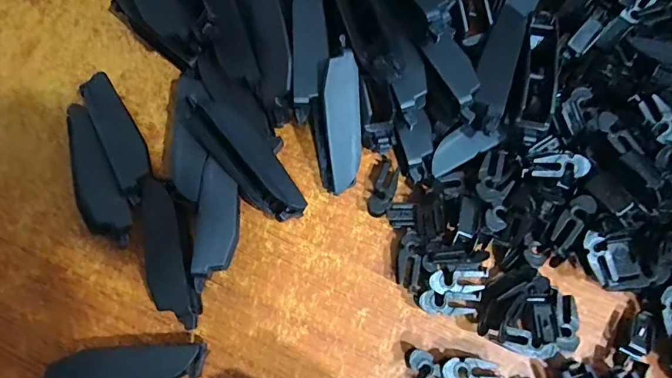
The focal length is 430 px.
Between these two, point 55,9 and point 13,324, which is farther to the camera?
point 55,9

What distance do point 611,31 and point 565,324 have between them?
15.9cm

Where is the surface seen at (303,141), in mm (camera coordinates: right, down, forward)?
(-17, -26, 236)

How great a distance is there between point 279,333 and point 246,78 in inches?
4.86

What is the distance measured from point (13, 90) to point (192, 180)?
0.123 metres

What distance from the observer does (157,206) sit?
210mm

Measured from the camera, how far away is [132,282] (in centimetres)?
21.3

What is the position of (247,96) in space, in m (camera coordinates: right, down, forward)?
(-0.043, -0.045, 0.212)

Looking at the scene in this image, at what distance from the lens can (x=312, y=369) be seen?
0.666 ft

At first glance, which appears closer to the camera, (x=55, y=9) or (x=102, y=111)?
(x=102, y=111)

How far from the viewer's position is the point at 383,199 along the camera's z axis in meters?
0.218

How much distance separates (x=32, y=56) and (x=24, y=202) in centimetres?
8.7

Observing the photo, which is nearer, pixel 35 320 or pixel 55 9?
pixel 35 320

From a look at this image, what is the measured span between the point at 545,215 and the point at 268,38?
0.156 meters

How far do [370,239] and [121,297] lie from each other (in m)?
0.126

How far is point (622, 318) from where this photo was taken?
8.37 inches

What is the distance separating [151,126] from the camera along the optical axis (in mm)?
237

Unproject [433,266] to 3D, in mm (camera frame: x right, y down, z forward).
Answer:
(46, 37, 206)

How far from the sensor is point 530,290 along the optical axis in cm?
20.4

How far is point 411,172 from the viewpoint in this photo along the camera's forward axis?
218mm

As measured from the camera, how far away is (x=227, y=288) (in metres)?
0.213
